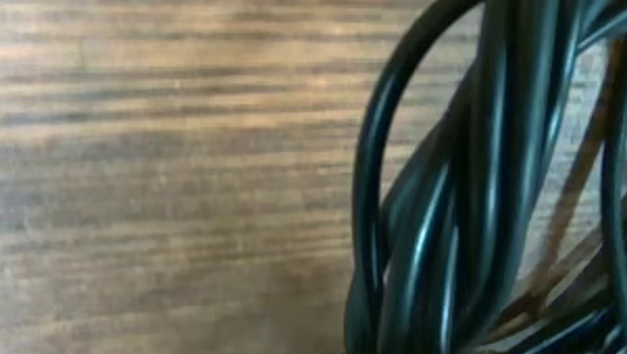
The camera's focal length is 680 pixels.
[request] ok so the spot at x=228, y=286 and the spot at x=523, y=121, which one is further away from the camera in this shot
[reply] the spot at x=228, y=286
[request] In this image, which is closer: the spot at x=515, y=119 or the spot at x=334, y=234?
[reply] the spot at x=515, y=119
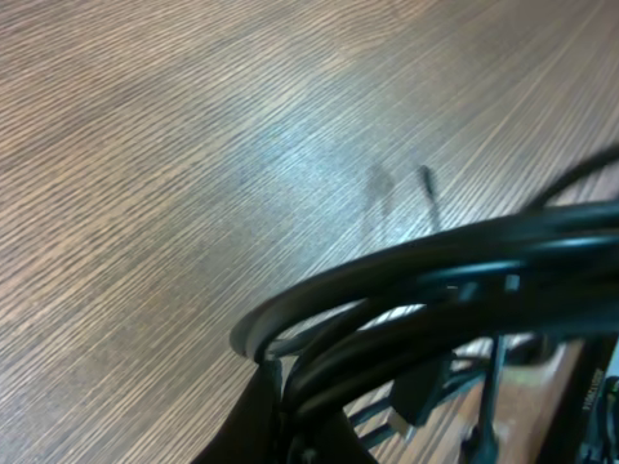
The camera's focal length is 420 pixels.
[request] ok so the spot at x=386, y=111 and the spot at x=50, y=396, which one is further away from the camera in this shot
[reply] the spot at x=386, y=111
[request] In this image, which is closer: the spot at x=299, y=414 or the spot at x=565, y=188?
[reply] the spot at x=299, y=414
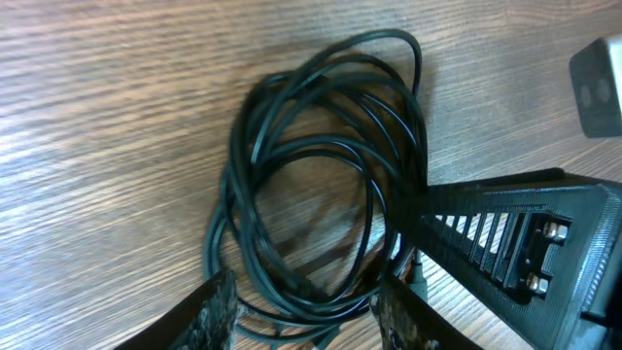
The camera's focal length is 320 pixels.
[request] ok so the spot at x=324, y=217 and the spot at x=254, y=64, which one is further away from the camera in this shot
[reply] the spot at x=324, y=217
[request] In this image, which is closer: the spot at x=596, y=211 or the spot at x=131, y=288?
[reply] the spot at x=596, y=211
